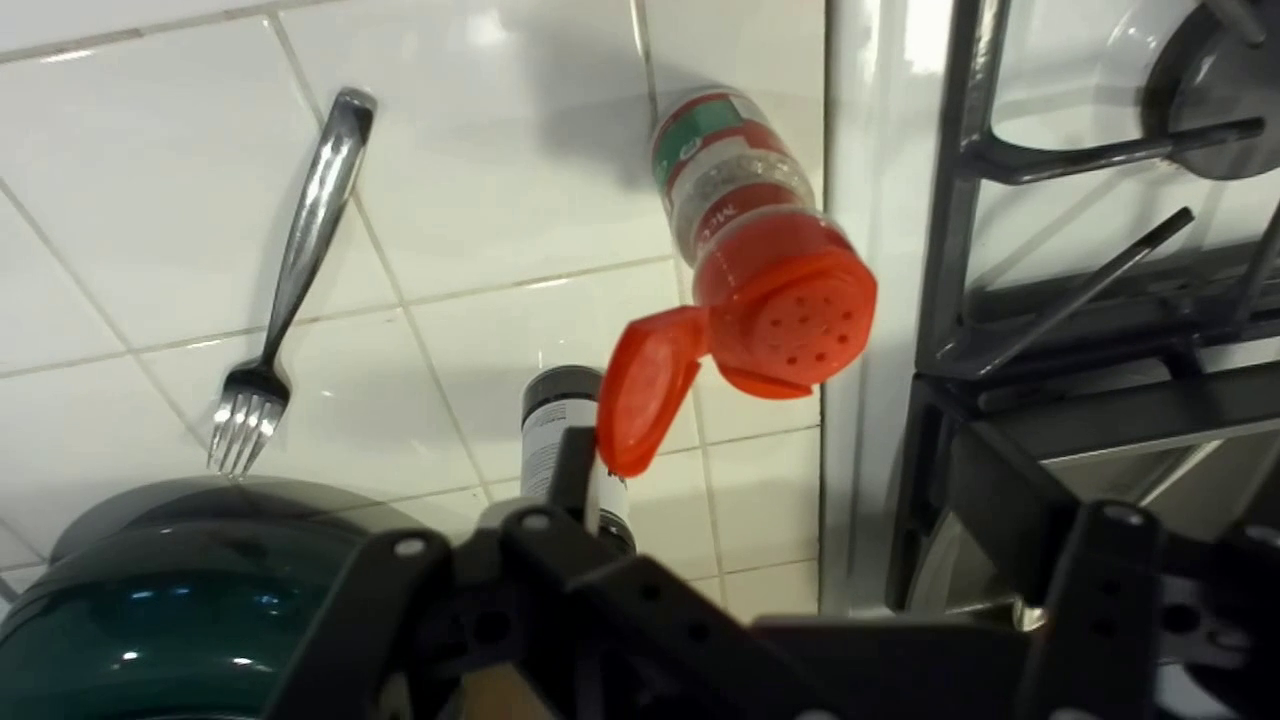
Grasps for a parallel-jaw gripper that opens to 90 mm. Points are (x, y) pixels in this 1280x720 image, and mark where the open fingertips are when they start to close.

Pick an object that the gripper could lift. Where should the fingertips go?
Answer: [[188, 409], [300, 441]]

